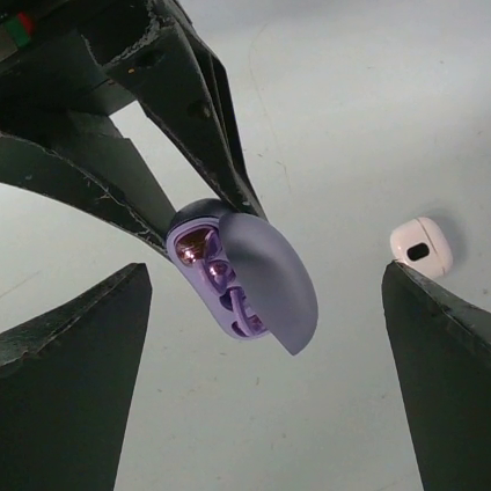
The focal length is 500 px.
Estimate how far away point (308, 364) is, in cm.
42.8
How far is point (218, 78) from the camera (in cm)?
18.6
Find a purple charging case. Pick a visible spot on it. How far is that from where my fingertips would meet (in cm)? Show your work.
Where the fingertips would meet: at (266, 272), depth ≈ 14.9 cm
Purple charging case: at (234, 258), depth ≈ 16.9 cm
Ahead = object depth - fingertip depth = 16.9 - 14.9 = 2.0 cm
Right of the fingertips ≈ -1.1 cm
Down from the fingertips ≈ -0.2 cm
Straight-line distance = √(ahead² + right² + down²) = √(2.0² + (-1.1)² + (-0.2)²) = 2.3 cm
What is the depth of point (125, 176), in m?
0.182
